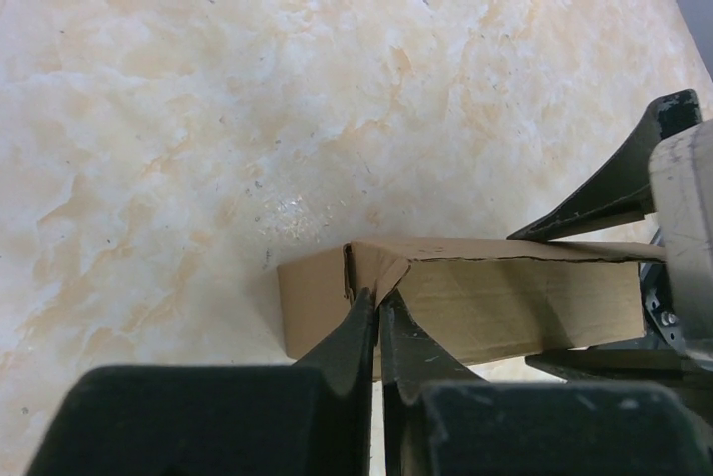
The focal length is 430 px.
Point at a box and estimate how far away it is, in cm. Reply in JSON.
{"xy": [506, 297], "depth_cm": 19.1}
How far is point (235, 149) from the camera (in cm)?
23.5
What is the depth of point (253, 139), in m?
0.240
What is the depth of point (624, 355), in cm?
18.8
